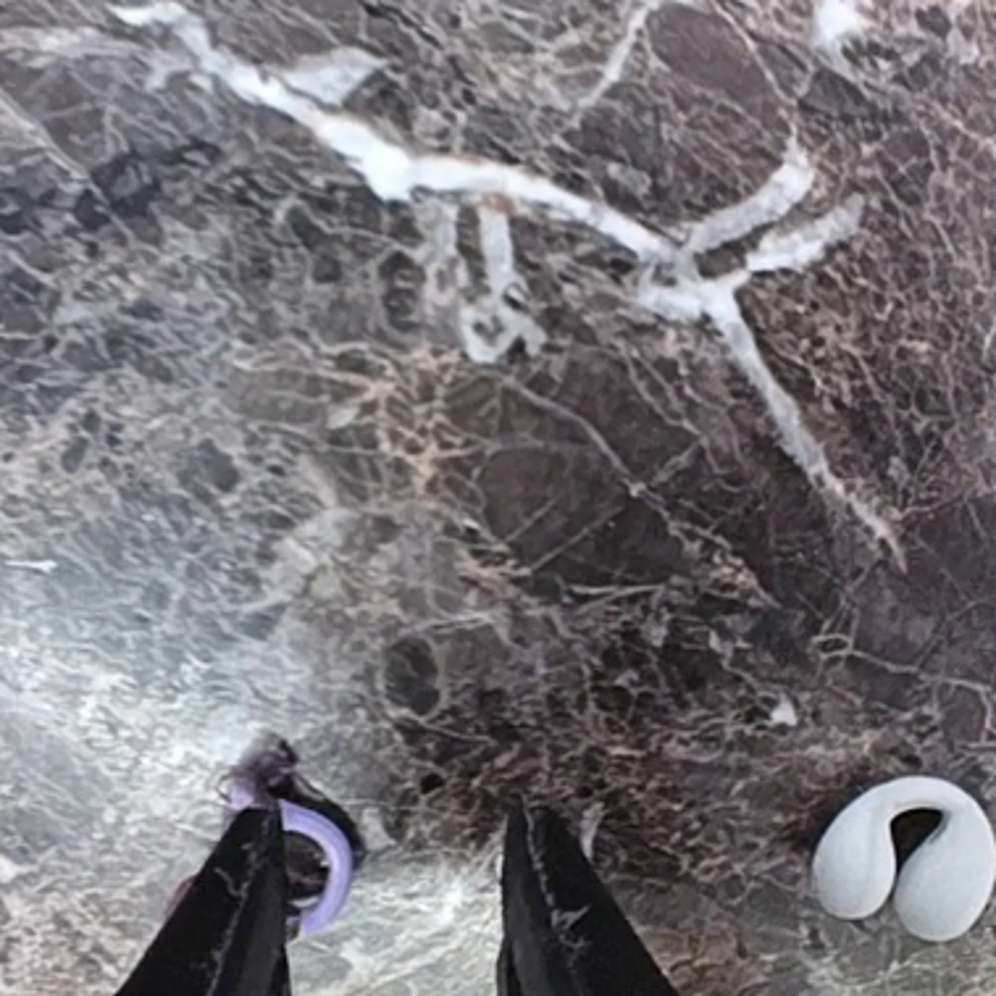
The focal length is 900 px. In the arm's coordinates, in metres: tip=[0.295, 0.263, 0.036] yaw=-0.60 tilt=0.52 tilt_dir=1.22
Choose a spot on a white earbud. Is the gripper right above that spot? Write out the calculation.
White earbud: at (944, 886)
Going straight down, the gripper lands at: (419, 773)
Error right in the picture ~ 0.075 m
Error up in the picture ~ -0.018 m
Picture right, in the arm's axes = (cos(yaw), sin(yaw)) = (cos(-0.60), sin(-0.60)) = (0.825, -0.565)
Picture up, in the arm's axes = (-sin(yaw), cos(yaw)) = (0.565, 0.825)
Move = error right * picture right + error up * picture up = 0.075 * (0.825, -0.565) + (-0.018) * (0.565, 0.825) = (0.052, -0.057) m
Goal = tip + move = (0.295, 0.263) + (0.052, -0.057) = (0.347, 0.206) m
Length of the move = sqrt(0.052**2 + (-0.057)**2) = 0.077 m
Lined up (within 0.02 m)? 0.077 >= 0.02, so no
